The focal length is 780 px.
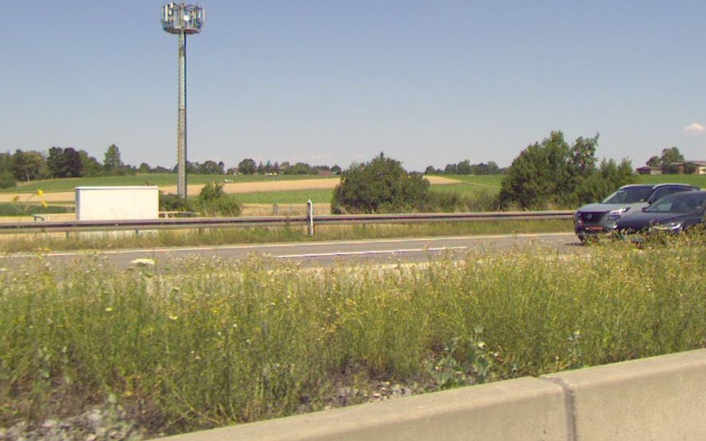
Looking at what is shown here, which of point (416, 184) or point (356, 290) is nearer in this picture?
point (356, 290)

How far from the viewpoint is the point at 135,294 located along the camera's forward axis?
3.83 m

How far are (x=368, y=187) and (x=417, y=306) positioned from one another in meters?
70.1

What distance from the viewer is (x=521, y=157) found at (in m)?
61.2

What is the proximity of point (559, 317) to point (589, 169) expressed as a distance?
5739 cm

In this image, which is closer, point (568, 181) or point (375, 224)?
point (375, 224)

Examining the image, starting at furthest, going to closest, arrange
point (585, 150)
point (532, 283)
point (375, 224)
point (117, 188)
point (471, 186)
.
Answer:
1. point (471, 186)
2. point (585, 150)
3. point (375, 224)
4. point (117, 188)
5. point (532, 283)

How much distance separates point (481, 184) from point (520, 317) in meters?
63.8

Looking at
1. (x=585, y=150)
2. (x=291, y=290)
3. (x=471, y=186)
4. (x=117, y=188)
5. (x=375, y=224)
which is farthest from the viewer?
(x=471, y=186)

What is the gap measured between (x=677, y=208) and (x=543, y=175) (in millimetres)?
43744

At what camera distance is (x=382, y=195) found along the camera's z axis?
74.5m

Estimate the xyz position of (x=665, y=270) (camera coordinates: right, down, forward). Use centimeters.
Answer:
(193, 29, 495)

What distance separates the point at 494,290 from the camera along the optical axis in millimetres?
3922

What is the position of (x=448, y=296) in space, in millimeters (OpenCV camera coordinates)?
(477, 363, 3969)

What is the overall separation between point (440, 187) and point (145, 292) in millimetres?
67413

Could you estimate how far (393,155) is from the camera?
77.5 meters

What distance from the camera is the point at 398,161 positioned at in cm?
7748

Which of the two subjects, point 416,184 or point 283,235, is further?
point 416,184

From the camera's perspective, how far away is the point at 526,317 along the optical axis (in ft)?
12.1

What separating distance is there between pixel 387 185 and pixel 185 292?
235 ft

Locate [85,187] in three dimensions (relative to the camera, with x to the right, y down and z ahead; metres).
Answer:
(-8.31, -1.00, 23.86)

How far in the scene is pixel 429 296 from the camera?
13.8 feet

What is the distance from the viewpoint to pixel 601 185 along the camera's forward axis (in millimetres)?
56832
